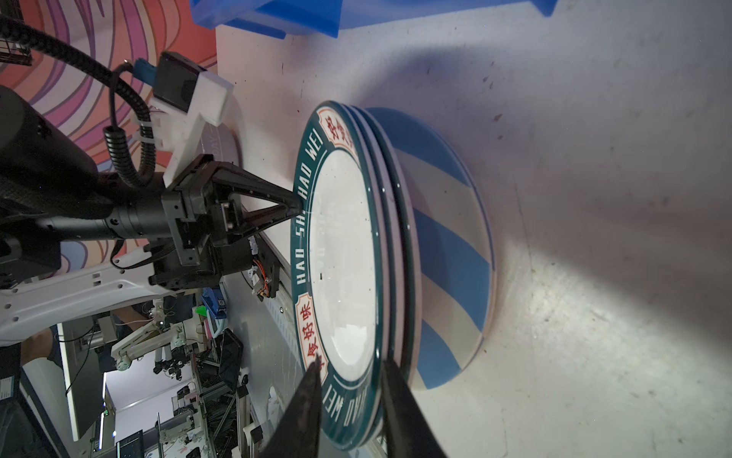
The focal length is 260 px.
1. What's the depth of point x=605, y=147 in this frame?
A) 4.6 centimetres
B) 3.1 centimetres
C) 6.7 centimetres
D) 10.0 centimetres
D
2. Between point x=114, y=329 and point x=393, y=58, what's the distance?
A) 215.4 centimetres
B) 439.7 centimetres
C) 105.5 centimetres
C
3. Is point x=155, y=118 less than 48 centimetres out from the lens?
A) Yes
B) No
A
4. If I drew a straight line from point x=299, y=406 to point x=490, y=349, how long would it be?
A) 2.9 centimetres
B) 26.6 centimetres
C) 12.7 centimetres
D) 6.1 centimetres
C
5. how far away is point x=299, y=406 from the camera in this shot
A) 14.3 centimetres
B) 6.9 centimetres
B
